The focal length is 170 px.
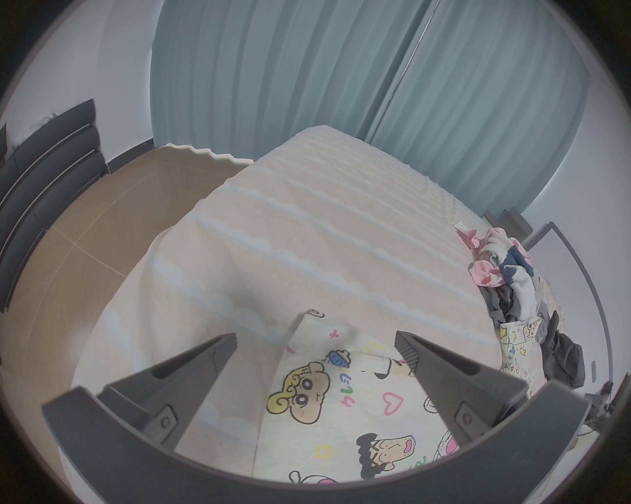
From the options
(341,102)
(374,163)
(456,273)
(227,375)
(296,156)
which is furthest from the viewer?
(341,102)

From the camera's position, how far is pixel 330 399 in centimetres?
10.2

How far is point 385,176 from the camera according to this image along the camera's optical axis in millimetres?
488

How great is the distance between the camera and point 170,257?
5.39 inches

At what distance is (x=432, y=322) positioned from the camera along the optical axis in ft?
0.598

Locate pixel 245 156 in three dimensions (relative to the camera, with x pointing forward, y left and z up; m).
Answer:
(1.122, 0.521, 0.714)

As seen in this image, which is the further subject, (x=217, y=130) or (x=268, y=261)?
(x=217, y=130)

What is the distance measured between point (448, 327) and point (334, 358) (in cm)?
17.8

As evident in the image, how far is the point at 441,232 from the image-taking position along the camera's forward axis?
1.220ft

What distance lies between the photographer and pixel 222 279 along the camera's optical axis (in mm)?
142

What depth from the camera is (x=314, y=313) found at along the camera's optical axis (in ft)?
0.489

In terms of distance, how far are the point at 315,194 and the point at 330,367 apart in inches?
9.79

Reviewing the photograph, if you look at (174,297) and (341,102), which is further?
(341,102)

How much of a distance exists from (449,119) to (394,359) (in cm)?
128.9

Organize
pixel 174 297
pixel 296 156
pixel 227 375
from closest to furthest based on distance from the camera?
1. pixel 227 375
2. pixel 174 297
3. pixel 296 156

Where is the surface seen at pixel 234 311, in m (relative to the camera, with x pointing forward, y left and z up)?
(0.128, 0.066, -0.049)

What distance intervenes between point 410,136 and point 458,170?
449 mm

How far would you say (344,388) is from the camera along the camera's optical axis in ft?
0.361

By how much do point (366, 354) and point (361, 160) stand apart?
56.0 centimetres

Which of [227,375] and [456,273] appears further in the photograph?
[456,273]

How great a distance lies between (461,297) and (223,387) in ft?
1.154

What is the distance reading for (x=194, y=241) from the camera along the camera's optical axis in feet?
0.515

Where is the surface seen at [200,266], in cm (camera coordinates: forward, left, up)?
(14.2, 10.8, -1.4)
